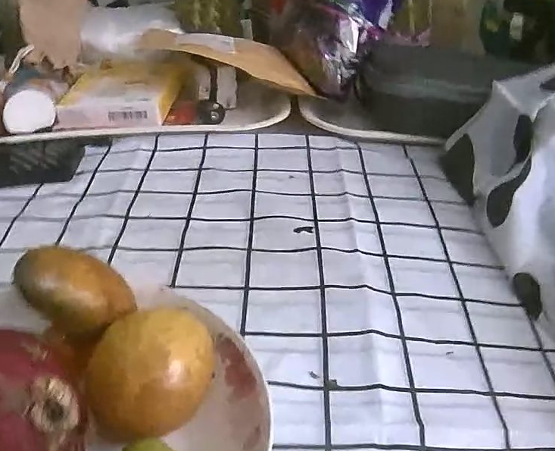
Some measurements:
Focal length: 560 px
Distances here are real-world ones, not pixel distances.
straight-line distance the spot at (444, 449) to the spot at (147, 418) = 14.3 cm
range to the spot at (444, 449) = 25.2 cm
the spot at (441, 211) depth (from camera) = 43.9 cm
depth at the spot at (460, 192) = 46.3 cm
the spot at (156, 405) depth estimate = 22.6 cm
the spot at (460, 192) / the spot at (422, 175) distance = 3.9 cm
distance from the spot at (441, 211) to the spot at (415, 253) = 6.8 cm
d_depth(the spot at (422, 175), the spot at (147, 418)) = 26.2 cm
